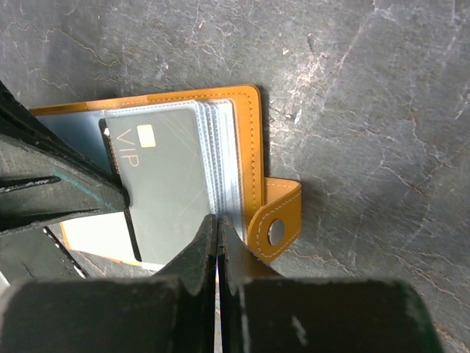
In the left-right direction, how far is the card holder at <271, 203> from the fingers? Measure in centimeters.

2 centimeters right.

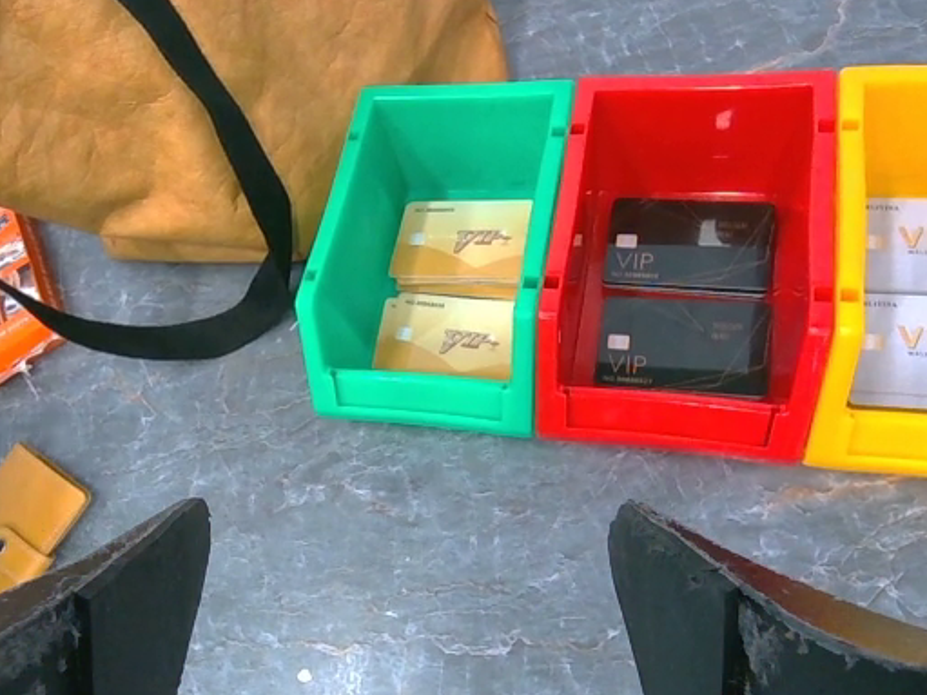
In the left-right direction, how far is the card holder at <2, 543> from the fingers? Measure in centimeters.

24 centimeters left.

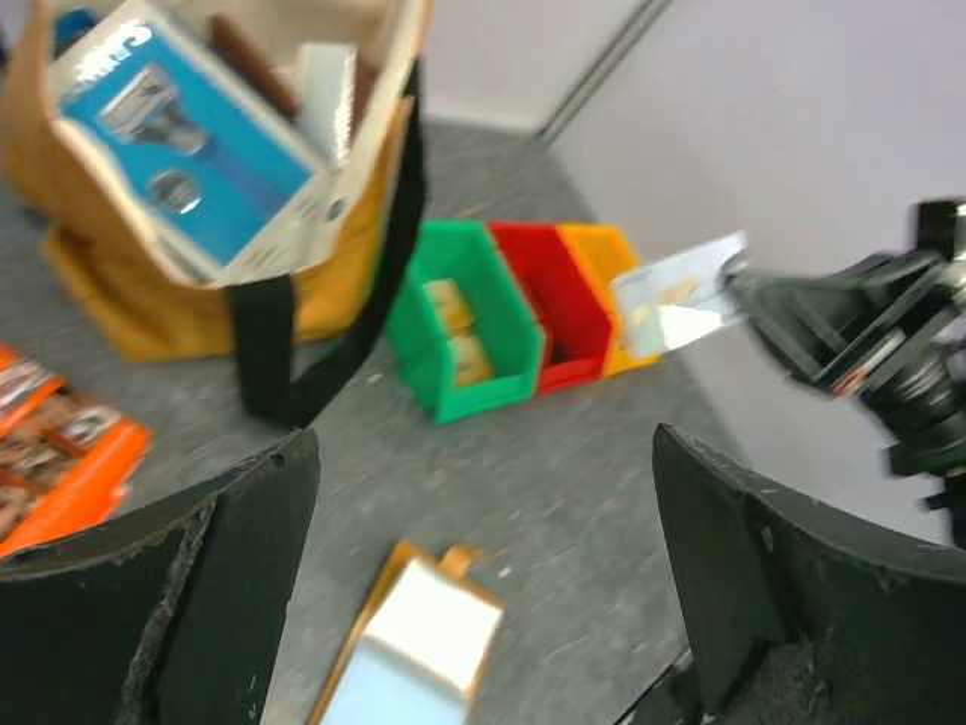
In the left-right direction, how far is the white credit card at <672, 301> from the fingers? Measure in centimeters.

11 centimeters right.

